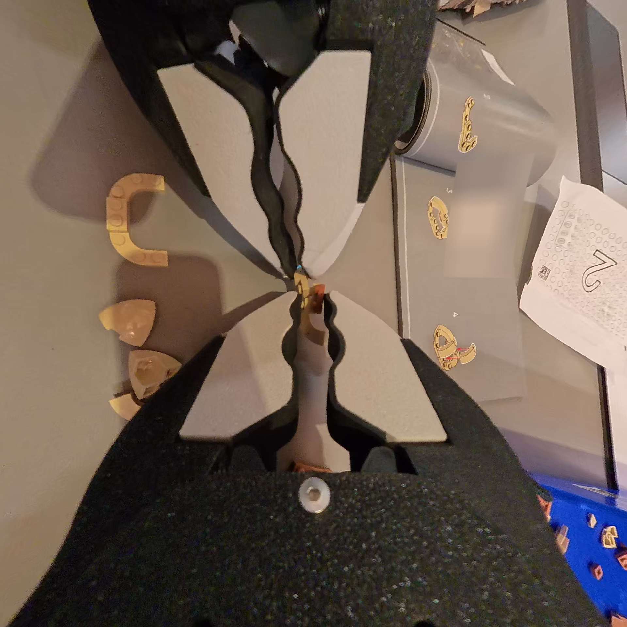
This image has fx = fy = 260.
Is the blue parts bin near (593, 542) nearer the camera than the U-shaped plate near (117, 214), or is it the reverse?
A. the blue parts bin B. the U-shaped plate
B. the U-shaped plate

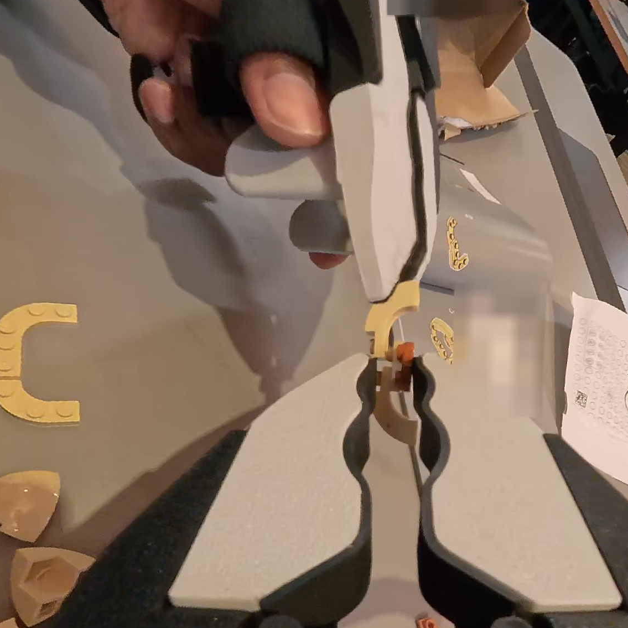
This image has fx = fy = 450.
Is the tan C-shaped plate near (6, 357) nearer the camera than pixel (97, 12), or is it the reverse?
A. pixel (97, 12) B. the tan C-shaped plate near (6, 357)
B. the tan C-shaped plate near (6, 357)

